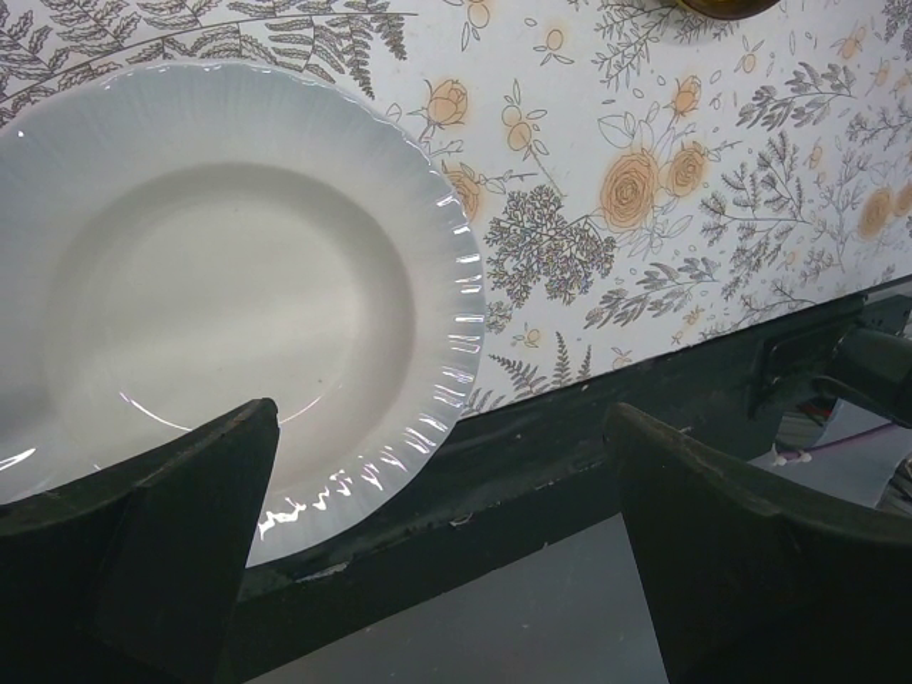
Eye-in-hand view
### How far do I shift left or right to line up with the white plate at 223,235?
A) right: 8 cm
B) left: 8 cm
B)

### How far to go forward till I'm level with the white plate at 223,235?
A) 52 cm
B) 28 cm
C) 15 cm
D) 8 cm
D)

